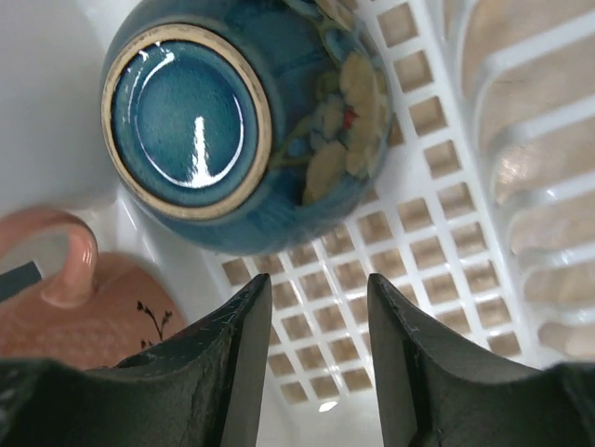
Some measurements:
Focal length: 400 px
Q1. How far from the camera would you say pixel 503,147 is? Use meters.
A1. 0.166 meters

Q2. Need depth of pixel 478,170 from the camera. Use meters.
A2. 0.172 meters

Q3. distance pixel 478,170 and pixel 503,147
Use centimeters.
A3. 1.4 centimeters

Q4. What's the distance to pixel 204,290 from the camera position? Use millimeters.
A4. 216 millimeters

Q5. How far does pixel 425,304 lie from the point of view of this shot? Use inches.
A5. 7.7 inches

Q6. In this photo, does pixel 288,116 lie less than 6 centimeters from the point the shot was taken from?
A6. no

